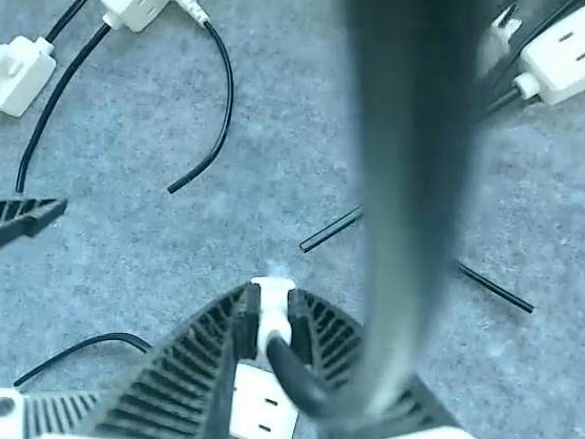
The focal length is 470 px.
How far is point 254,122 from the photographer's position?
28.0cm

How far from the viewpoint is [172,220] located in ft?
0.942

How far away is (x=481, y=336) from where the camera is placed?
215 mm

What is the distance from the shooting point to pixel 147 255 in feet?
0.946

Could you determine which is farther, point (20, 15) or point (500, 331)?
point (20, 15)

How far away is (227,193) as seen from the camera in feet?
0.909

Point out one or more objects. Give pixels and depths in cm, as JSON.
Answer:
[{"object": "white outlet socket", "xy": [259, 412], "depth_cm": 22.9}, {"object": "small white two-prong plug", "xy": [272, 299], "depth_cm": 12.9}]

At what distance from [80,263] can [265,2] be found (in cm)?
20.0

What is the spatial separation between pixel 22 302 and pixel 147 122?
14.3 centimetres

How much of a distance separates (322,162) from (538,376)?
145mm

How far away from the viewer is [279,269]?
25.7 cm

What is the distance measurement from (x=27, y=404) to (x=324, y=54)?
0.220 m

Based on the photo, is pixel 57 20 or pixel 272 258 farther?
pixel 57 20

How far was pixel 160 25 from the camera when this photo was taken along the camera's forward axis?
1.046 ft

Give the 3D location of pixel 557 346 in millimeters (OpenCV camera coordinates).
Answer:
(115, 55, 203)

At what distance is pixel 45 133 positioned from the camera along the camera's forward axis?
33.9 cm

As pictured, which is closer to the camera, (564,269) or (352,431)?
(352,431)

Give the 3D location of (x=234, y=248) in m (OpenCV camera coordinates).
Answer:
(-0.033, 0.016, 0.269)
